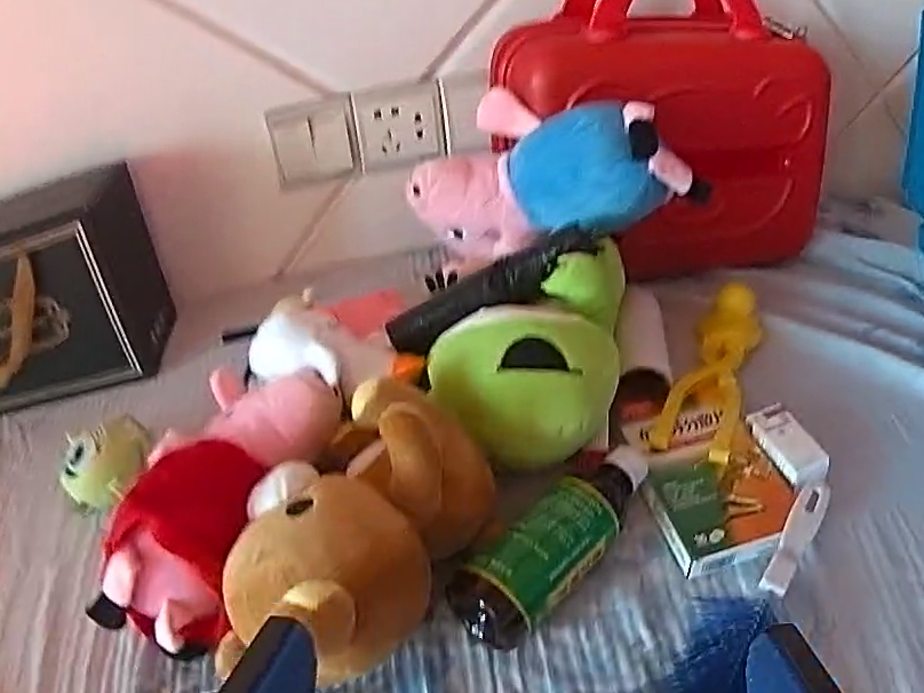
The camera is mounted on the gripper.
The dark medicine bottle stays put; if you carried the dark gift box at x=66, y=251 there, would you move it right or left across the image?

Right

Take the dark medicine bottle as the reference point: in the frame, is the dark gift box at x=66, y=251 up or down from it?

Up

Does the dark medicine bottle measure under 0.071 m across? Write 1 for yes and 0 for no.

1

